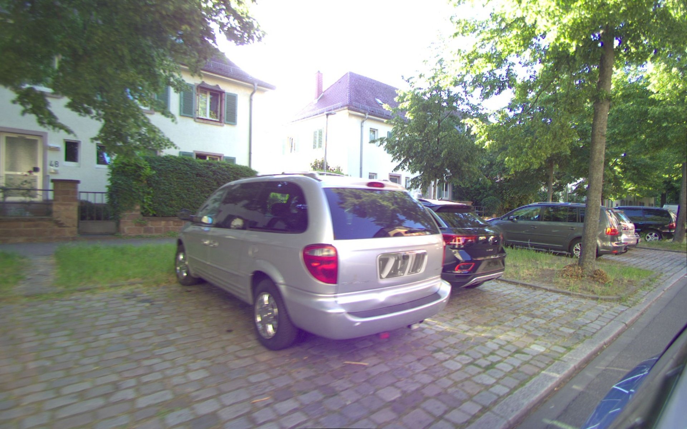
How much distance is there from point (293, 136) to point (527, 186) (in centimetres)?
1614

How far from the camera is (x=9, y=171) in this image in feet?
37.9

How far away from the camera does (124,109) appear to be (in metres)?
6.11

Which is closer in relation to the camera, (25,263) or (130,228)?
(25,263)

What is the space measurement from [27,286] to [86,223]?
17.7 feet

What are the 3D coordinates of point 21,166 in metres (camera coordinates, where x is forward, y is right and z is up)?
(11.75, -10.50, 1.40)

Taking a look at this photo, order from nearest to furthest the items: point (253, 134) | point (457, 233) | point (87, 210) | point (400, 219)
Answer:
point (400, 219) < point (457, 233) < point (87, 210) < point (253, 134)

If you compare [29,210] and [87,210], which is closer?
[29,210]

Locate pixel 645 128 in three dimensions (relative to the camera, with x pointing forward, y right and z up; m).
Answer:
(14.47, 12.49, 3.22)

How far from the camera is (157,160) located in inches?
430

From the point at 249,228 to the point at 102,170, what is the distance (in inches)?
474

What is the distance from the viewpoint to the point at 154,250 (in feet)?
25.6

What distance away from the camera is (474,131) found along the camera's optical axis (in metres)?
8.77

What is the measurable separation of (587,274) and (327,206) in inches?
248

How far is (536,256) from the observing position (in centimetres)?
966

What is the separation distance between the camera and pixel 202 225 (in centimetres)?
504

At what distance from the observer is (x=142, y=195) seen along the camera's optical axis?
407 inches

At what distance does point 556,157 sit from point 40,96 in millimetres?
23186

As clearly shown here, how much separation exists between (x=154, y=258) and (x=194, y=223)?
1.99 meters

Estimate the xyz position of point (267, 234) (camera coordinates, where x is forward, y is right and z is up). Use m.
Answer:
(3.55, -0.72, -0.23)

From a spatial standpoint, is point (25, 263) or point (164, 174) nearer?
point (25, 263)

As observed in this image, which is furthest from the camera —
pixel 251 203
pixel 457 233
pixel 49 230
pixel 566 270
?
pixel 49 230

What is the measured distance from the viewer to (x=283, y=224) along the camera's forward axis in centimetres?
337
